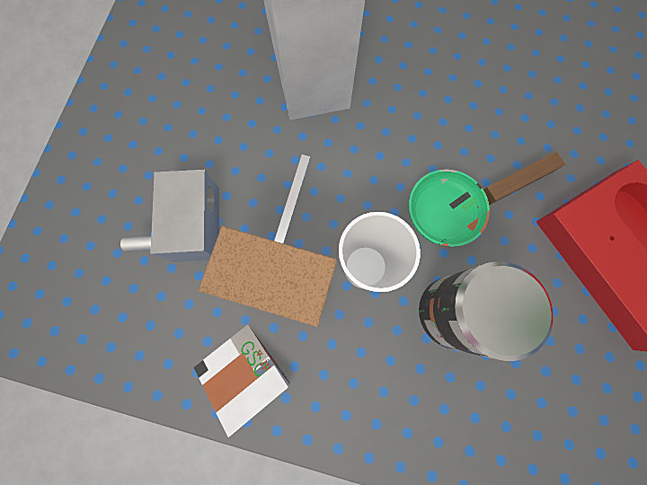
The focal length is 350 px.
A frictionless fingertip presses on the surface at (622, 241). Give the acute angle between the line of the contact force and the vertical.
About 0 degrees
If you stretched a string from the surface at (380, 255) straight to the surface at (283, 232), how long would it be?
About 10.8cm
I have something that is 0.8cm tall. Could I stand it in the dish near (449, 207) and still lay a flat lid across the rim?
Yes
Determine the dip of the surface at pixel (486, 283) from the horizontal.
About 0 degrees
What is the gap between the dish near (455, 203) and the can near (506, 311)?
About 3.0cm
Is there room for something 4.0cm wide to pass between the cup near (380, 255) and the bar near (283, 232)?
Yes
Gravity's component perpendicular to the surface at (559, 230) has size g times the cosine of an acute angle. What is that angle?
About 90 degrees
